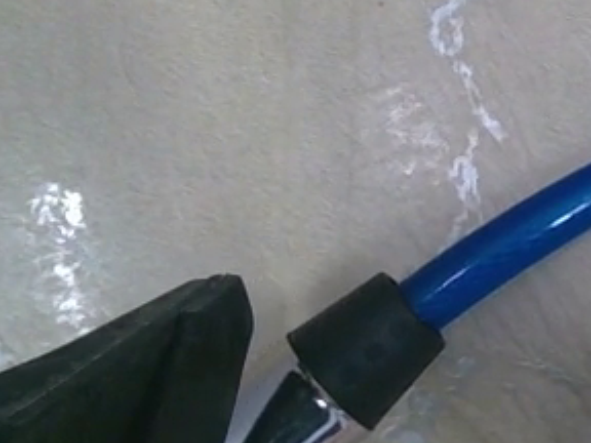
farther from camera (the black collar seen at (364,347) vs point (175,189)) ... Point (175,189).
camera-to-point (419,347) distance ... 16.8 cm.
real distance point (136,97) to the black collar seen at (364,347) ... 7.3 cm.
